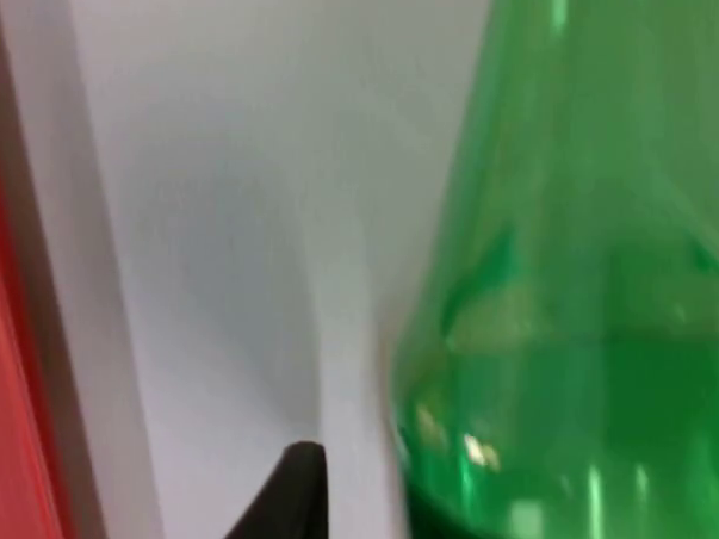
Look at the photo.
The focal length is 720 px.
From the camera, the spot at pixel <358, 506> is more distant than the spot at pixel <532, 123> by two centimetres.
